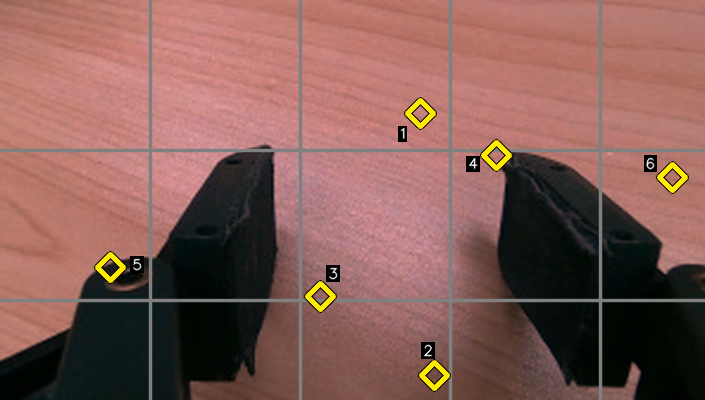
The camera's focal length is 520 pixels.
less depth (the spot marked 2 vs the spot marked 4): the spot marked 2
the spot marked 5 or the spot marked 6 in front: the spot marked 5
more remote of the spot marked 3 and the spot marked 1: the spot marked 1
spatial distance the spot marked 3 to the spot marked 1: 5.2cm
